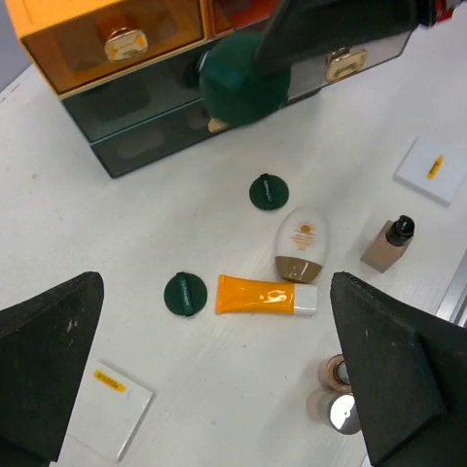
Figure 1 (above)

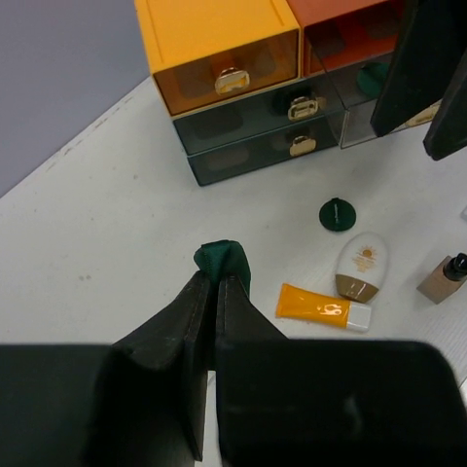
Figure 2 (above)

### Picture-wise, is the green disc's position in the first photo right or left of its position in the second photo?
left

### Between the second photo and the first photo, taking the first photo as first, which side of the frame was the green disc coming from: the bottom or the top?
the bottom

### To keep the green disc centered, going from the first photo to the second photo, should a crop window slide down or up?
up

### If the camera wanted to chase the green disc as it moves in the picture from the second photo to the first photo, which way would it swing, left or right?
left

